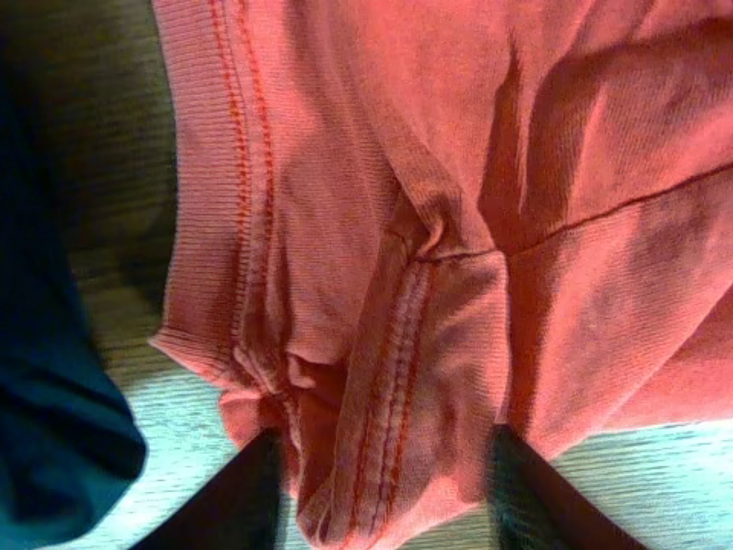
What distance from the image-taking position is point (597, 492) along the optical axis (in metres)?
0.149

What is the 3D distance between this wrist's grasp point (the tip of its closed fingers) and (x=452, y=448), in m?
0.025

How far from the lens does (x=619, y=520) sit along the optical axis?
0.152m

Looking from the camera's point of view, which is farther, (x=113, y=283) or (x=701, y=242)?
(x=113, y=283)

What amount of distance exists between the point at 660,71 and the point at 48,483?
16.4 cm

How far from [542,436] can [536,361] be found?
1.9 centimetres

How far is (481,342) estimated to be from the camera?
0.116 metres

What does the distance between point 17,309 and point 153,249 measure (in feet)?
0.109

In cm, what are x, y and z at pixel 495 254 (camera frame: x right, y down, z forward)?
(3.2, -0.5, 12.1)

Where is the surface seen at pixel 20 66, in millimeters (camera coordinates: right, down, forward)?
(-82, -50, 122)

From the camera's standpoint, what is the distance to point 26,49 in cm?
12.0

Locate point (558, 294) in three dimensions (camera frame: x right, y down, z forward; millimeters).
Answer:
(47, 5, 119)

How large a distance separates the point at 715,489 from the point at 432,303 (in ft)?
0.368

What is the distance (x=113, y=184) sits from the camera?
0.129 m

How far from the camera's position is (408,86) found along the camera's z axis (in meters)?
0.115

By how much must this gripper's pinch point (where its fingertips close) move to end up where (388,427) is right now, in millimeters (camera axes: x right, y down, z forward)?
(1, 1, 17)

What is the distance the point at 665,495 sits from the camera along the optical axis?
0.484 ft

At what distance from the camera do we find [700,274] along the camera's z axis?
0.117 m

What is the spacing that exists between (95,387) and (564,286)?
0.387 ft

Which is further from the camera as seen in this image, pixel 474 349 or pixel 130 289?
pixel 130 289

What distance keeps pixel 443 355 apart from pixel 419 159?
0.047 meters

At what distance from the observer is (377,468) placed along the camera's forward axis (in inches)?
4.39

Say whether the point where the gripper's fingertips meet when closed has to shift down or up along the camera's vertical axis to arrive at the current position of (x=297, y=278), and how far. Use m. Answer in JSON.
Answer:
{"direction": "up", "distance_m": 0.033}

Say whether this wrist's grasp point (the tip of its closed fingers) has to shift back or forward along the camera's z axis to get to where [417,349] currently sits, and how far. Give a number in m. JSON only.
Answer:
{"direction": "forward", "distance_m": 0.021}
